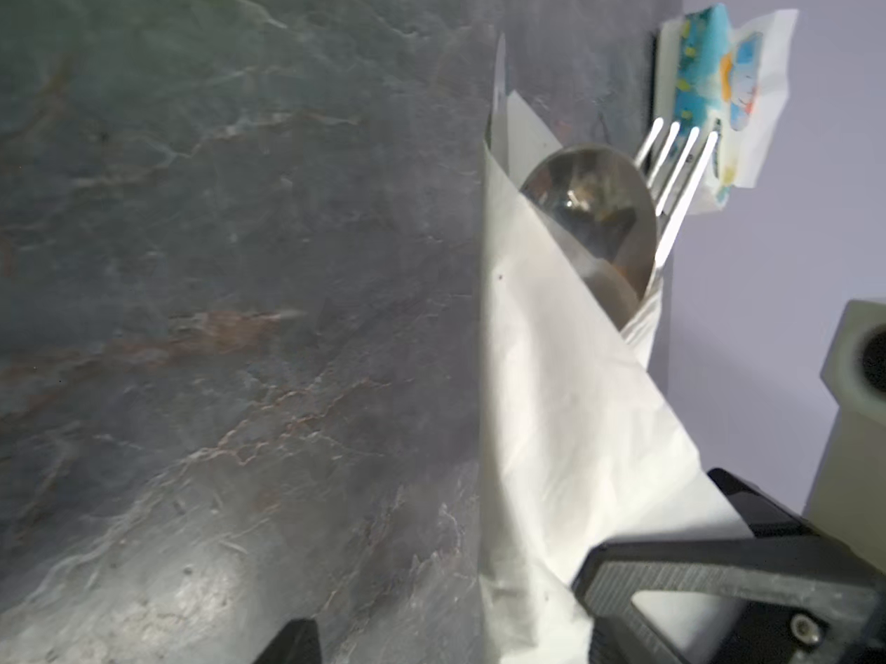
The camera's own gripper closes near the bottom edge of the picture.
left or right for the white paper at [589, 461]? Right
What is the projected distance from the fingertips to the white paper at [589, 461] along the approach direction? Roughly 34 mm
